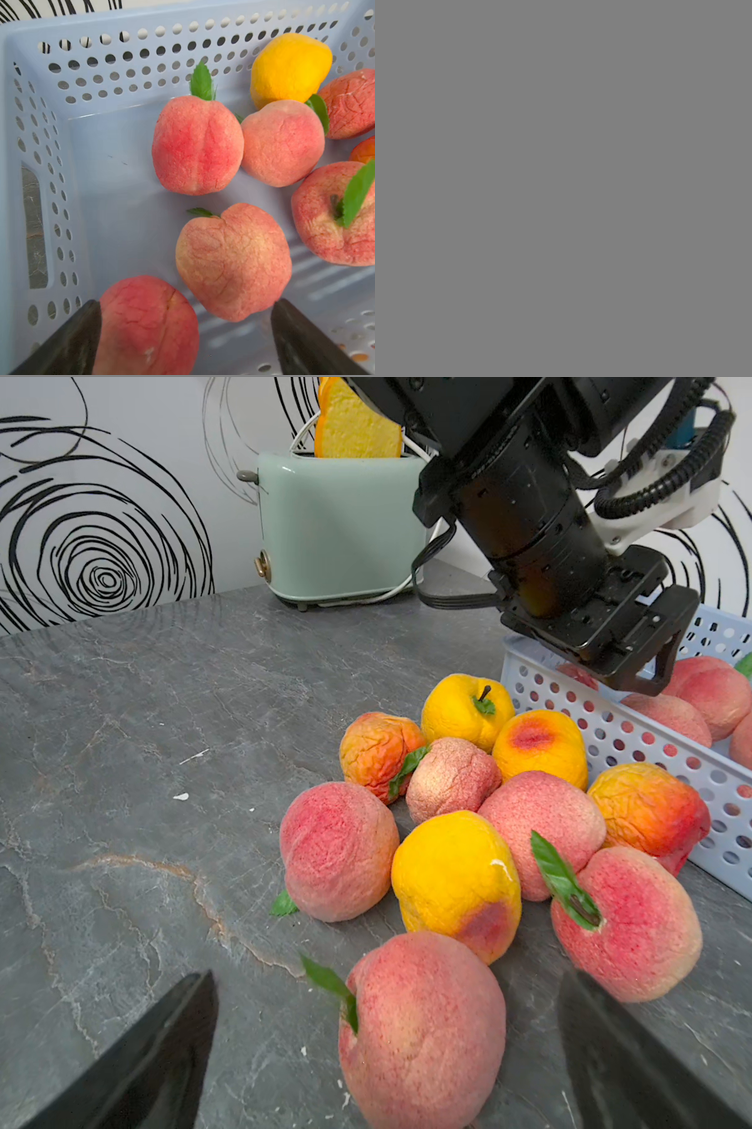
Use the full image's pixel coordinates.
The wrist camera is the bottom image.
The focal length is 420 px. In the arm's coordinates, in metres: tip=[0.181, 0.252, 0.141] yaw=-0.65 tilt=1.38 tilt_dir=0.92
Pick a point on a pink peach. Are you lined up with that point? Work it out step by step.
Pink peach: at (425, 1027)
Where the gripper would land if lowered straight down: (384, 1115)
Offset right in the picture ≈ 0.014 m
Offset up in the picture ≈ 0.021 m
Picture right, in the arm's axes = (cos(yaw), sin(yaw)) = (cos(-0.65), sin(-0.65)) = (0.796, -0.605)
Picture up, in the arm's axes = (-sin(yaw), cos(yaw)) = (0.605, 0.796)
Move = offset right × picture right + offset up × picture up = 0.014 × (0.796, -0.605) + 0.021 × (0.605, 0.796) = (0.024, 0.008) m
Target = tip + move = (0.181, 0.252) + (0.024, 0.008) = (0.205, 0.260) m
Distance to move = √(0.024² + 0.008²) = 0.025 m
Lined up (within 0.02 m)? 0.025 ≥ 0.02, so no
